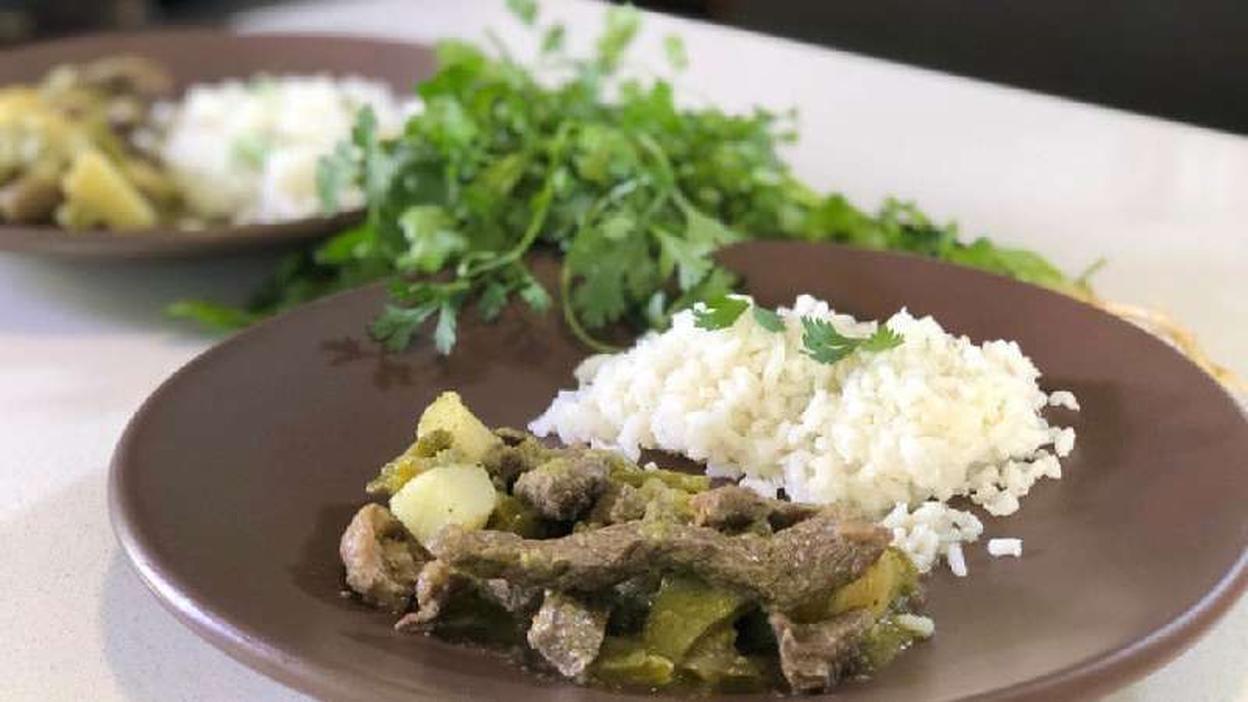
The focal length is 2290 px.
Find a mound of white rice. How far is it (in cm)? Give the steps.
Position in the image: (830, 417)
Endpoints: (559, 393), (1069, 450)
Size in pixels = sqrt((1069 - 559)^2 + (450 - 393)^2) = 513 px
True size ≈ 12.4 cm
Distance = focal length * true size / size in pixels = 2290 * 12.4 / 513 = 55.4 cm
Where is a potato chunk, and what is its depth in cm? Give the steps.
Position in the image: (445, 499)
Endpoints: (390, 510), (493, 487)
Size in pixels = sqrt((493 - 390)^2 + (510 - 487)^2) = 106 px
True size ≈ 2.3 cm
Distance = focal length * true size / size in pixels = 2290 * 2.3 / 106 = 49.7 cm
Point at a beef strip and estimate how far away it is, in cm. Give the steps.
Position in the image: (676, 551)
Endpoints: (429, 548), (875, 557)
Size in pixels = sqrt((875 - 429)^2 + (557 - 548)^2) = 446 px
True size ≈ 9.2 cm
Distance = focal length * true size / size in pixels = 2290 * 9.2 / 446 = 47.2 cm
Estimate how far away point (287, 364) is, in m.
0.593
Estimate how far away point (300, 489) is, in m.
0.537
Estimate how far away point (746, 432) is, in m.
0.558
